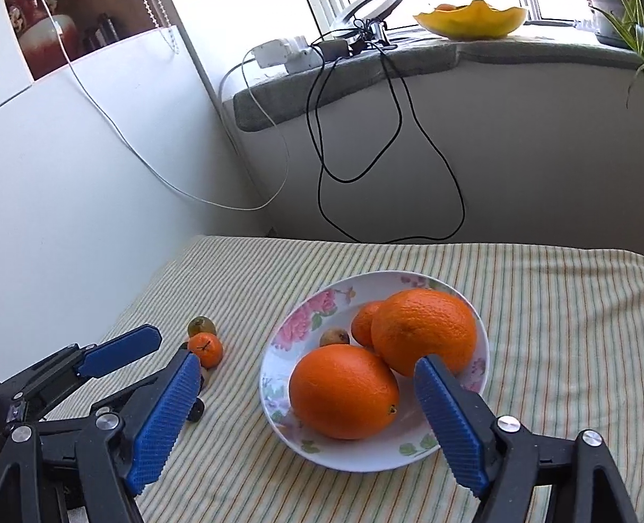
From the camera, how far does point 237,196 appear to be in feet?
2.205

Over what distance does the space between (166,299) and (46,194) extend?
246mm

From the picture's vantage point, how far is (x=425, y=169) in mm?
498

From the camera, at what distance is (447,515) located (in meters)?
0.148

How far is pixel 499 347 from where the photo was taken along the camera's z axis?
233 millimetres

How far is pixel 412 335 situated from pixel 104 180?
484 millimetres

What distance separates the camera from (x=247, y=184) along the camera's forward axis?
69.4 cm

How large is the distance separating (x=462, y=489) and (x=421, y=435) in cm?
5.1

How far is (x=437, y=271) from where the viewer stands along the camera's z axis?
0.323m

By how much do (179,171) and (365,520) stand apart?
1.906ft

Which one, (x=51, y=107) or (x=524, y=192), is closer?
(x=51, y=107)

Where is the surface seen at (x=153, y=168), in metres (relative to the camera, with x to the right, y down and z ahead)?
(-0.287, -0.161, 0.491)

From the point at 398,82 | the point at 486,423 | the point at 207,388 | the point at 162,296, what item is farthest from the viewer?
the point at 162,296

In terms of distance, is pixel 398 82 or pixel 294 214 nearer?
pixel 398 82

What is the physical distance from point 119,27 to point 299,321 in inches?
27.89

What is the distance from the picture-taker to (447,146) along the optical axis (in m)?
0.456

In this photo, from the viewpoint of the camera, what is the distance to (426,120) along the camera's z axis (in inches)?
17.38

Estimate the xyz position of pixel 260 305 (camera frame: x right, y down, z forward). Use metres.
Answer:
(-0.070, 0.050, 0.366)

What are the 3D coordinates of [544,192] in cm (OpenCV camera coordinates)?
(35.2, -11.1, 42.1)

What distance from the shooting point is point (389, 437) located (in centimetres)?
19.3

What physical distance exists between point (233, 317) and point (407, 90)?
38.7 centimetres

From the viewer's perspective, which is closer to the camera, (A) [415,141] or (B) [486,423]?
(B) [486,423]

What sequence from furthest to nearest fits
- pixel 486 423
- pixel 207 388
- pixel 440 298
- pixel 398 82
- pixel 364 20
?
pixel 364 20 → pixel 398 82 → pixel 207 388 → pixel 440 298 → pixel 486 423
